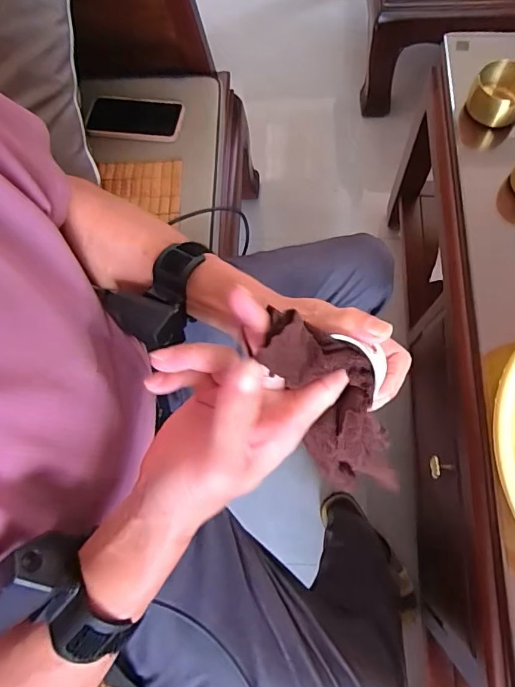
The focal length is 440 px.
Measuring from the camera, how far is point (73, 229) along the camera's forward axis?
0.39m

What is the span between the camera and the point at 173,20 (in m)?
0.69

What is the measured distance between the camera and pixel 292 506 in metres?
1.06

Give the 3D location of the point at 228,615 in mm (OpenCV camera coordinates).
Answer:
(-26, 273, 495)

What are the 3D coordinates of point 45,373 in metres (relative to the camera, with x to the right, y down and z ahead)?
(-0.142, 0.017, 0.321)

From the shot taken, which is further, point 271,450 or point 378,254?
point 378,254

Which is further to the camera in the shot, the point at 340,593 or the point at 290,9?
the point at 290,9

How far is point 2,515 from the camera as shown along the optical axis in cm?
31.0

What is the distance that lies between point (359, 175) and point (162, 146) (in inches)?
37.92

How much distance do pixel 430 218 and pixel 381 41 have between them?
434mm

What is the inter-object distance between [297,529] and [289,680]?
0.56 meters

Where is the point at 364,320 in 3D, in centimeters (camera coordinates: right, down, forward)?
(7.3, -1.7, 29.3)

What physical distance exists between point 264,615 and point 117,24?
0.84 meters

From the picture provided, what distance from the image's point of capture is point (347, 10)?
3.943 feet

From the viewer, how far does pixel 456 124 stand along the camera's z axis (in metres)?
0.60

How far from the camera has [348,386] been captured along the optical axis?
295 mm

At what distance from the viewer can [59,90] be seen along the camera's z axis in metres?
0.61

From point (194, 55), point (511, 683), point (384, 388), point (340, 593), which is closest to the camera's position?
point (384, 388)

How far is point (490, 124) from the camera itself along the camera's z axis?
0.55m

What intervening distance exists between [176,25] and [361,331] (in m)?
0.70

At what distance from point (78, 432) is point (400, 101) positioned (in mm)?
1282

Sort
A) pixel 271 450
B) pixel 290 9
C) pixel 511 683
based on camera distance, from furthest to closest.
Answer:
pixel 290 9, pixel 511 683, pixel 271 450
